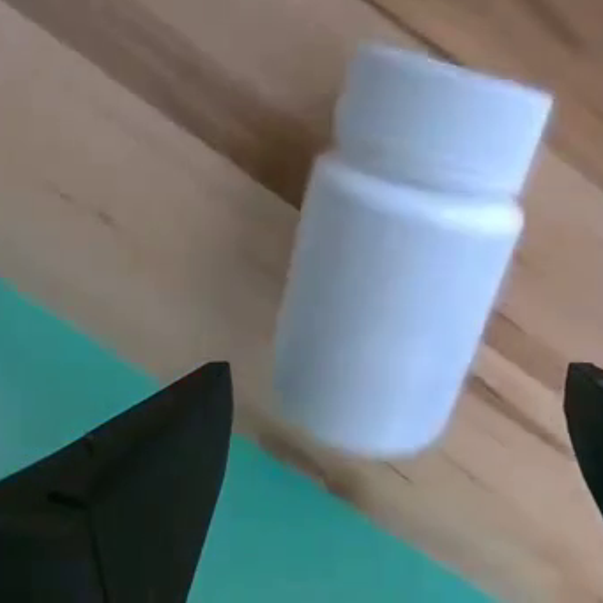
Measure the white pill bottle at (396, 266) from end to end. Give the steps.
Real span: about 7.3 cm
Endpoints: (341, 452), (457, 66)
Apparent span = sqrt((457 - 341)^2 + (452 - 66)^2) = 403 px
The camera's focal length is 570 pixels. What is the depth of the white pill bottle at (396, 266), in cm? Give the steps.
Depth = focal length * real span / apparent span = 570 * 7.3 / 403 = 10.3 cm
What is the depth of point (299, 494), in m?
0.160
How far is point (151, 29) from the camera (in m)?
0.122
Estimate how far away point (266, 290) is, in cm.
14.3
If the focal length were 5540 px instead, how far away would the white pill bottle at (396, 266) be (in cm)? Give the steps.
Depth = focal length * real span / apparent span = 5540 * 7.3 / 403 = 100.4 cm
